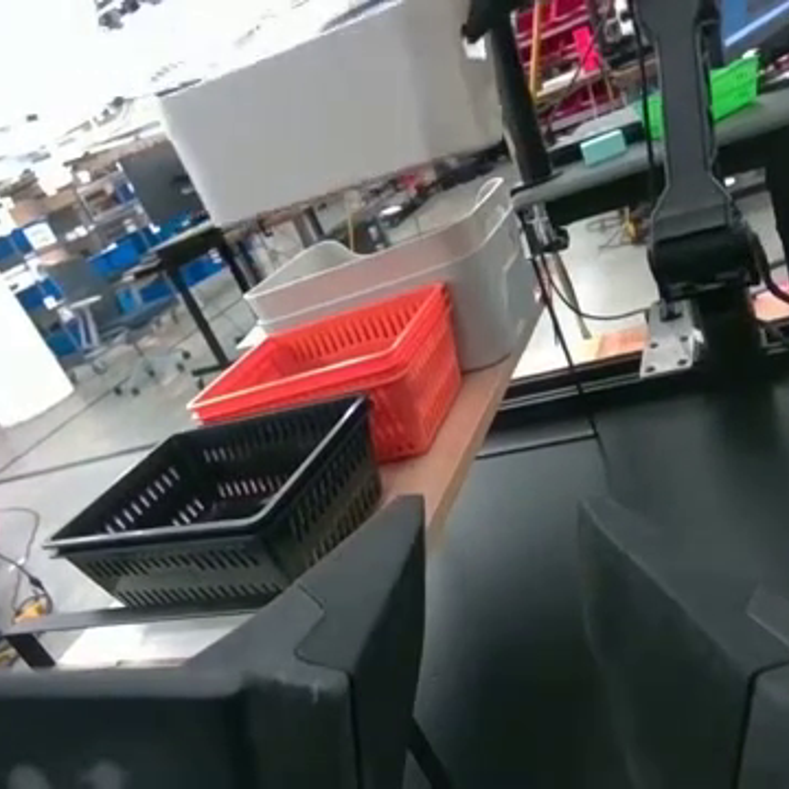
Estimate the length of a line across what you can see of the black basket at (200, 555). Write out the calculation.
True size ≈ 17.1 cm
Edges: (55, 554), (381, 484)
Size in pixels = √((381 - 55)² + (554 - 484)²) = 333 px
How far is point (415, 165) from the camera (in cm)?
44.3
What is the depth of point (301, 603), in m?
0.070
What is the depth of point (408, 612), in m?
0.084
